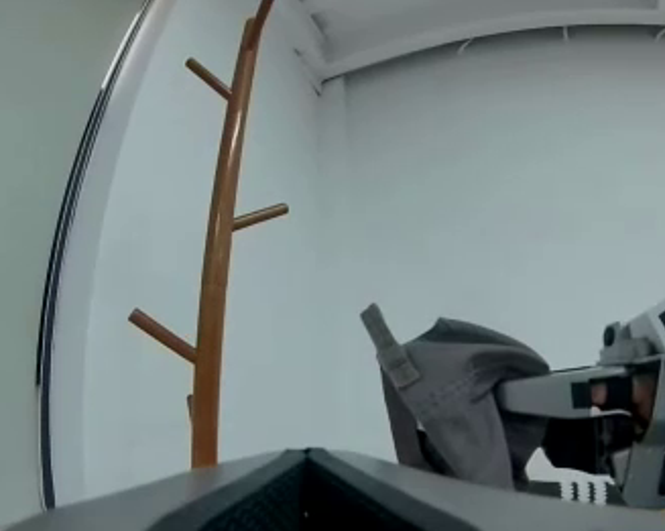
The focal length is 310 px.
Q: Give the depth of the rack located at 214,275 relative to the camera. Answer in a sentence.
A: In camera coordinates, the rack located at 214,275 has a depth of 32.3 cm.
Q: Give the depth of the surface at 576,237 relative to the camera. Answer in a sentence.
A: In camera coordinates, the surface at 576,237 has a depth of 102.1 cm.
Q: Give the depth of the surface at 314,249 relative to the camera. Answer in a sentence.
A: In camera coordinates, the surface at 314,249 has a depth of 133.6 cm.
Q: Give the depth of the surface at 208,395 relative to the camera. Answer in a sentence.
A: In camera coordinates, the surface at 208,395 has a depth of 28.7 cm.
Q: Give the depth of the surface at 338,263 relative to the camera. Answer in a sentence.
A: In camera coordinates, the surface at 338,263 has a depth of 133.2 cm.
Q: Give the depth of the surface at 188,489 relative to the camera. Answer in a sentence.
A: In camera coordinates, the surface at 188,489 has a depth of 6.4 cm.
